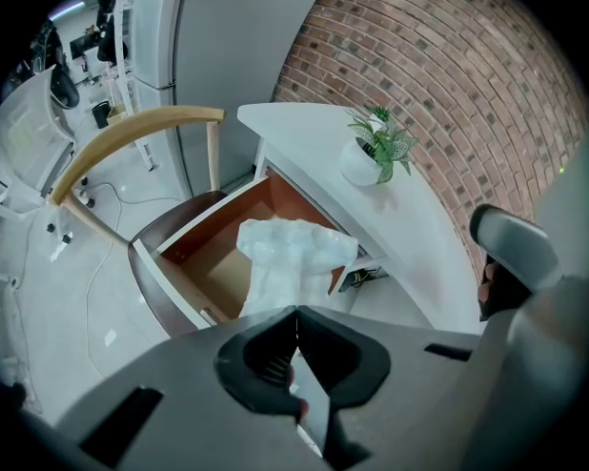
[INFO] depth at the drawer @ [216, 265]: 31 centimeters
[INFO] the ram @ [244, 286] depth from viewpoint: not in frame
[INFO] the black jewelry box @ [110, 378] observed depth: black jewelry box not found
